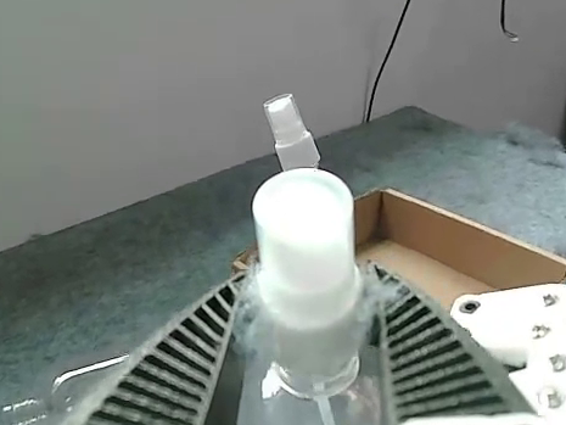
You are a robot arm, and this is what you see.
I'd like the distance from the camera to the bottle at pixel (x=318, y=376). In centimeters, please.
11.9 cm

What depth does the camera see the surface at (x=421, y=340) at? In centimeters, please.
10.0 cm

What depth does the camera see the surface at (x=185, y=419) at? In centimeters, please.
8.9 cm

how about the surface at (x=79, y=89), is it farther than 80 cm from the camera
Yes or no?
no

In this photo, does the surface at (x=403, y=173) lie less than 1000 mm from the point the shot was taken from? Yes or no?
yes

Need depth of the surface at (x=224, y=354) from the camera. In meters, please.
0.107 m

